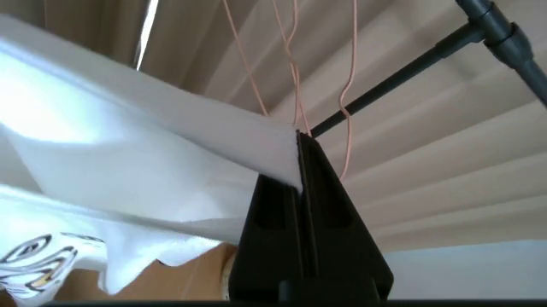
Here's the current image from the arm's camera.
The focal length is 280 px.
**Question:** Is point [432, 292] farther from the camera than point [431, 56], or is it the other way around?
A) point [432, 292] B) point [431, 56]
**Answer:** A

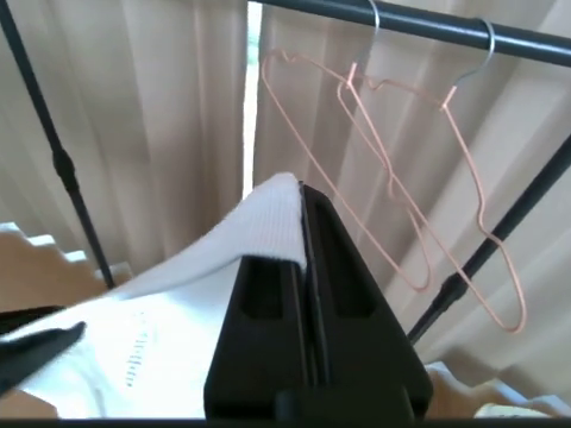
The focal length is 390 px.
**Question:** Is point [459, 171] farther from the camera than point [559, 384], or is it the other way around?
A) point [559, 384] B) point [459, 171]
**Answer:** A

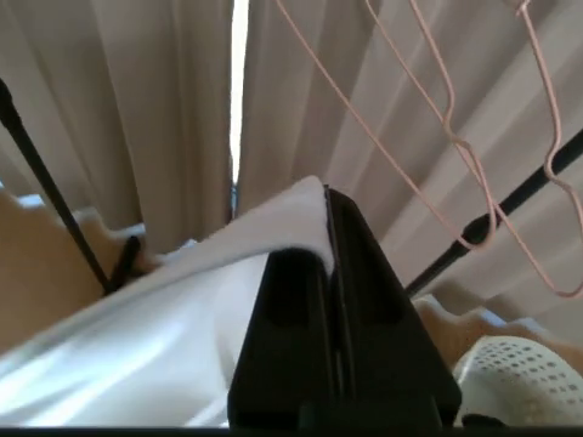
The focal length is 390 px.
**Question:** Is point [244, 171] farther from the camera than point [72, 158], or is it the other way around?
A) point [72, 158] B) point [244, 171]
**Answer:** A

